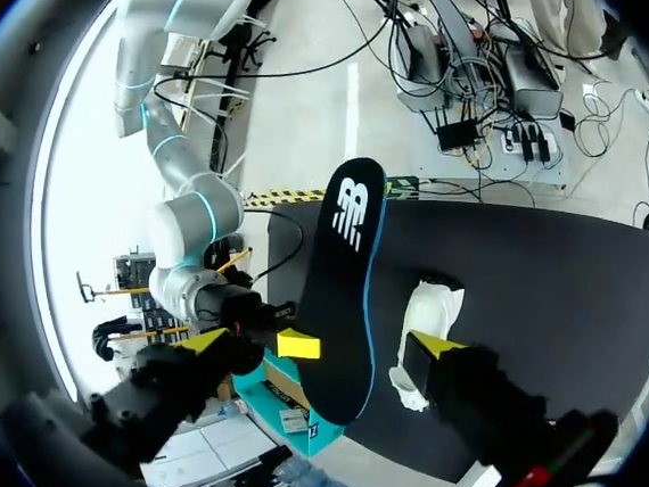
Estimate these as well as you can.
- Range to point (x=326, y=69)? I need it in inches. Leave out the unit.
= 63.4
- Range to point (x=361, y=241)? I need it in inches. Leave out the unit.
= 7.4
- Range to point (x=402, y=312)? I need it in inches. Leave out the unit.
= 18.7
- Range to point (x=460, y=141)? I need it in inches. Leave out the unit.
= 35.3
- Range to point (x=137, y=93)? I need it in inches. Leave out the unit.
= 11.1
- Range to point (x=112, y=264)? I need it in inches. Leave out the unit.
= 77.1
- Give the 3D distance separating point (x=361, y=241) and point (x=402, y=312). I need it in inches. Leave out the unit.
= 13.8
- How far away from the viewer does point (x=475, y=182) sit? I need it in inches. Leave out the unit.
= 36.4
